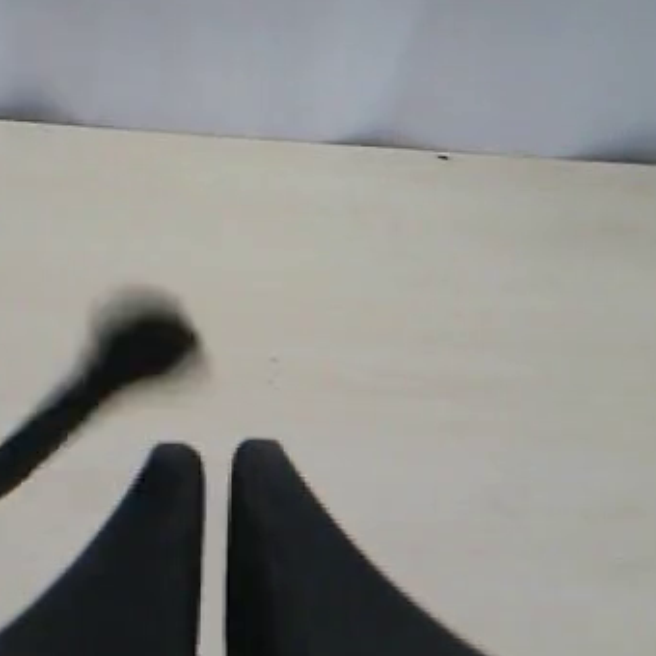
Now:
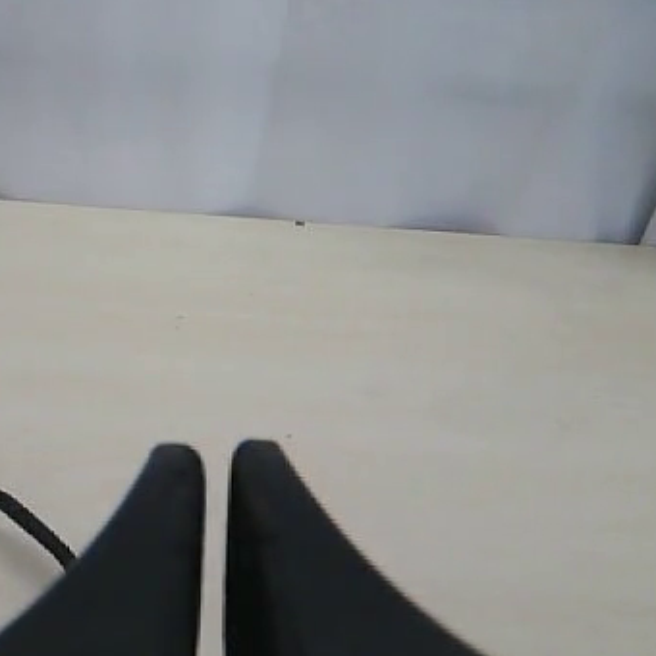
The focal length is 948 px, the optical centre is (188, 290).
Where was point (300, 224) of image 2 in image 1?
[443, 157]
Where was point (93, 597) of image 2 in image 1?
on the gripper
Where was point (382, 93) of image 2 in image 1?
[577, 13]
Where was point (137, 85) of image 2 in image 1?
[233, 2]
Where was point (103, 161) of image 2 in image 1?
[191, 83]
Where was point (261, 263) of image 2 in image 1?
[385, 239]
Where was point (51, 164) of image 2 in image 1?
[126, 86]
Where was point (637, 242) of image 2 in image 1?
out of view
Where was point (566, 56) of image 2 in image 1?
out of view
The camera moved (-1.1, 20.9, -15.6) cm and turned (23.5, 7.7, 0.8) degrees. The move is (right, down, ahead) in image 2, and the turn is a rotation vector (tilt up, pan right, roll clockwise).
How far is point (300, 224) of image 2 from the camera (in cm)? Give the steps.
Match in image 1: (443, 157)
Lens distortion: small
Corrected for the turn = (443, 157) rotated by (-23.5, -7.7, -0.8) degrees = (315, 549)
Shift in y = 549 − 224 = 325 px
Pixels from centre = 549 − 290 = 259 px
Depth = (focal length × move down − pixels from centre × move ahead) ÷ shift = (948 × 20.9 − 259 × (-15.6)) ÷ 325 = (19813.2 − (-4040.4)) ÷ 325 = 23853.6 ÷ 325 = 73.4 cm
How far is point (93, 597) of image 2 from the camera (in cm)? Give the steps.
Match in image 1: it moves with the camera, so can't triangulate
Estimated depth ≈ 7.8 cm
